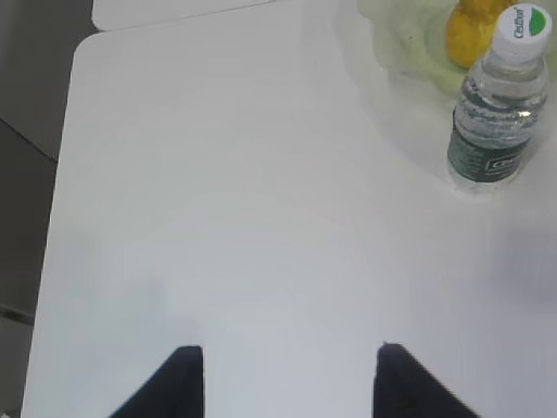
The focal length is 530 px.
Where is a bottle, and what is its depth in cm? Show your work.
Position in the image: (502, 100)
Opposite edges: (462, 84), (539, 111)
Size in pixels = sqrt((539 - 462)**2 + (111 - 84)**2) = 82 px
Real size ~ 5.5 cm
Depth = focal length * real size / size in pixels = 530 * 5.5 / 82 = 35.5 cm
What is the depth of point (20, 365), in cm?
107.2
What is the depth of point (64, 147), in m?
0.590
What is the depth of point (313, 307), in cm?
46.5
